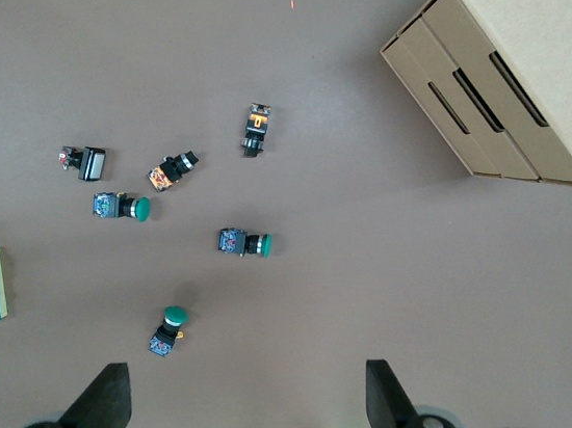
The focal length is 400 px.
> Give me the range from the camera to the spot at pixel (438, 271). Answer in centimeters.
The camera is 66.3 cm from the spot at pixel (438, 271).
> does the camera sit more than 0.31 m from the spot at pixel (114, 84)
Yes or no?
Yes
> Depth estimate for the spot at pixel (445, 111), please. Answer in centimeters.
Maybe 56.3 cm.
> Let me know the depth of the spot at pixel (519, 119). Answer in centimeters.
41.9 cm.
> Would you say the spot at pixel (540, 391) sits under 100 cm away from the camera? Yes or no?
Yes
